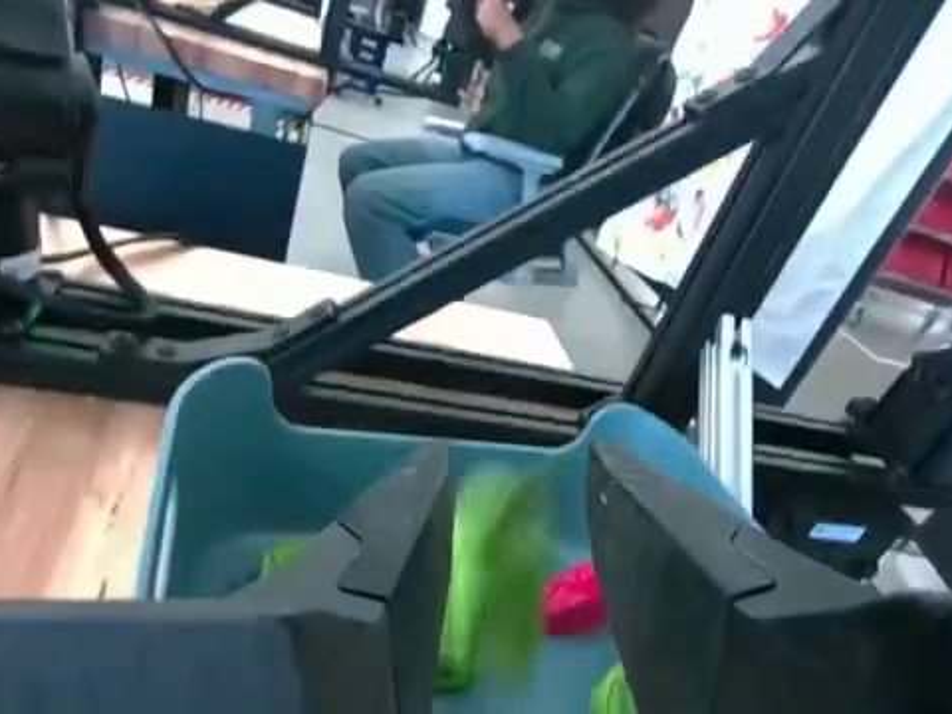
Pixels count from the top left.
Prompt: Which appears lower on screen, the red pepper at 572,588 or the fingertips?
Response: the red pepper at 572,588

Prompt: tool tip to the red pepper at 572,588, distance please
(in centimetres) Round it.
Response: 18

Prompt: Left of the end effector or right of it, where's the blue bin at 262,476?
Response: left

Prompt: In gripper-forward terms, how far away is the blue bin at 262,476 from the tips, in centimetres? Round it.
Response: 12

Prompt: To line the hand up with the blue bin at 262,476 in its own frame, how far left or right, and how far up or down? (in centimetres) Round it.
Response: left by 9, down by 7

